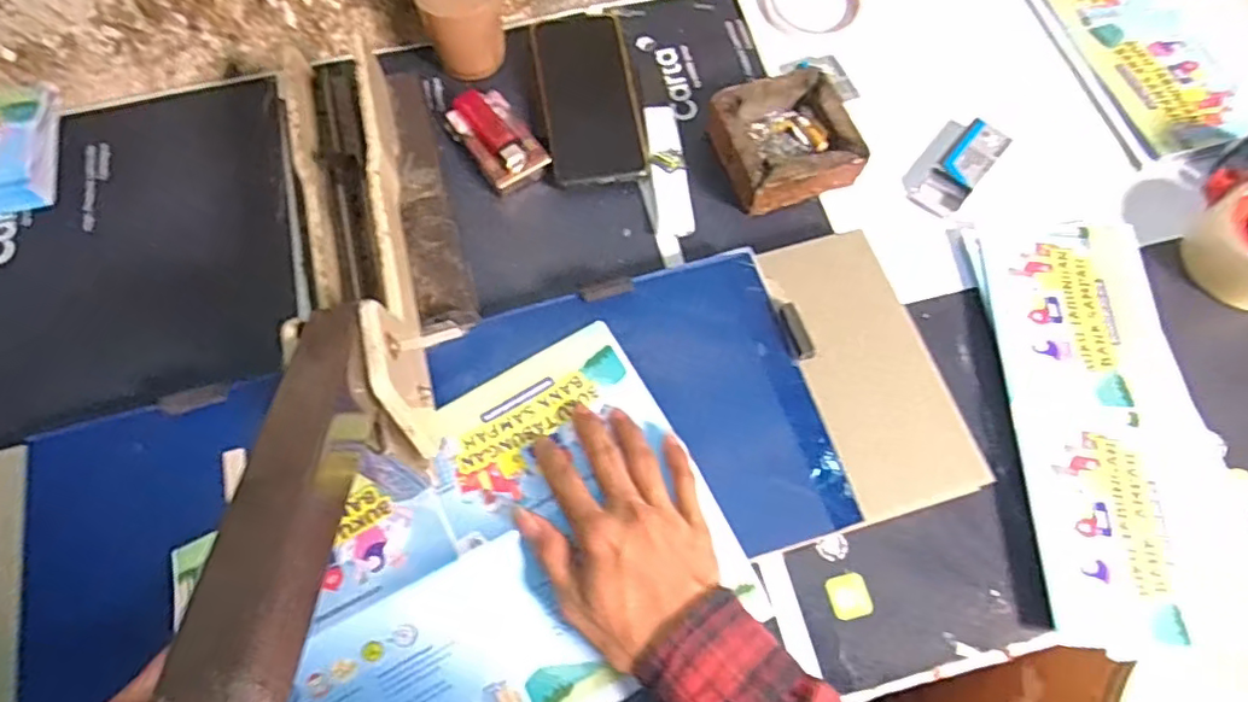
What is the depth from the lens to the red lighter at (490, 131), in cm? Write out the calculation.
Opposite edges: (460, 93), (523, 167)
Actual size parallel to the image plane ≈ 7.9 cm
Size in the image = √((523 − 460)² + (167 − 93)²) = 97 px
Focal length ≈ 680 px
Distance = focal length × actual size / size in the image = 680 × 7.9 / 97 = 55.4 cm
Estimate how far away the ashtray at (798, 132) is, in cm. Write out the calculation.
Opposite edges: (720, 161), (850, 116)
Actual size parallel to the image plane ≈ 11.0 cm
Size in the image = √((850 − 720)² + (161 − 116)²) = 138 px
Distance = focal length × actual size / size in the image = 680 × 11.0 / 138 = 54.2 cm
